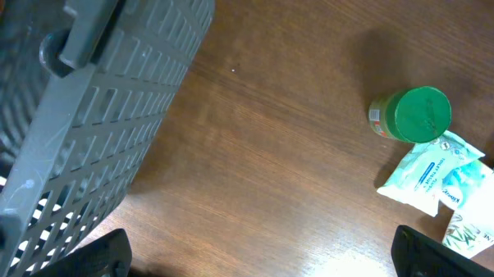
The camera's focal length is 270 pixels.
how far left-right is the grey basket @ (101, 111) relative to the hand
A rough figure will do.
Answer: 11 centimetres left
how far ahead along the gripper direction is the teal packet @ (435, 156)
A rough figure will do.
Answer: about 24 centimetres
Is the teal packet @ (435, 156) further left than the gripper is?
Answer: nope
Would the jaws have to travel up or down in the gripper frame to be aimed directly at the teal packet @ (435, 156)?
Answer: down
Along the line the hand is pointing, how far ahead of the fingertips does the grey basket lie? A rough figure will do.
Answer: about 10 centimetres
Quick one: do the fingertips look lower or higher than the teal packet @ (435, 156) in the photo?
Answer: lower
